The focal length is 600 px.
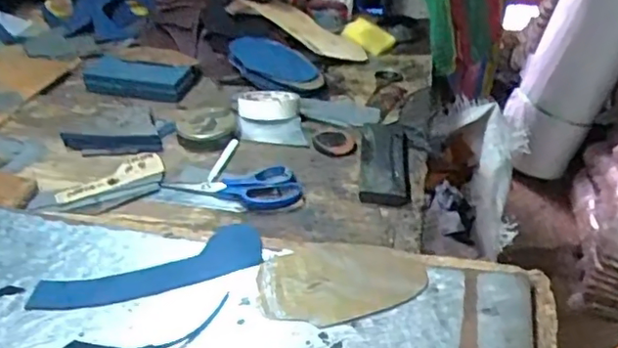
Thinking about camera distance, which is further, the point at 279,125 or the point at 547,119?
the point at 547,119

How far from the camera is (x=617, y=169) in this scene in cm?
182.7

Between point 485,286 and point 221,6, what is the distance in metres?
0.704

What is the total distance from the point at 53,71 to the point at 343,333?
2.241 feet

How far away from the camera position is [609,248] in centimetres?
160.8

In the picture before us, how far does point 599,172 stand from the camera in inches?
76.36

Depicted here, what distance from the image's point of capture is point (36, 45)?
102.2 cm

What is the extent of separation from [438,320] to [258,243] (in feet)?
0.586

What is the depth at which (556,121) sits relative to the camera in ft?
6.767

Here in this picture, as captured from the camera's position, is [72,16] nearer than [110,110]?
No

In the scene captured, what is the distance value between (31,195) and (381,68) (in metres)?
0.565

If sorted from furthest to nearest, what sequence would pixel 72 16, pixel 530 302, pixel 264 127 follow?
pixel 72 16 → pixel 264 127 → pixel 530 302

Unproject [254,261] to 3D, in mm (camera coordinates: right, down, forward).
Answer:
(-49, 80, 543)

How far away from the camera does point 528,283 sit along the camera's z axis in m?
0.497

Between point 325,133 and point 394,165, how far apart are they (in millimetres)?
119

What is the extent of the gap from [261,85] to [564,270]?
1.289 meters

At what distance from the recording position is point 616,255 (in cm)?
157.7

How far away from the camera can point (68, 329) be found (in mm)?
492

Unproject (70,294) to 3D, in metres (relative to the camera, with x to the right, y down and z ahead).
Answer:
(-0.208, 0.106, 0.521)

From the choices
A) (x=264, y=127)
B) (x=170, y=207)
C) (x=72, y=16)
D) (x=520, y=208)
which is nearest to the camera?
(x=170, y=207)

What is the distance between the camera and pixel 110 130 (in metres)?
0.742

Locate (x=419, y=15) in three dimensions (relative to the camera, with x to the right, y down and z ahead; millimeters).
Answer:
(227, -326, 1222)

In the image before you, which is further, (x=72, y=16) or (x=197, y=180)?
(x=72, y=16)
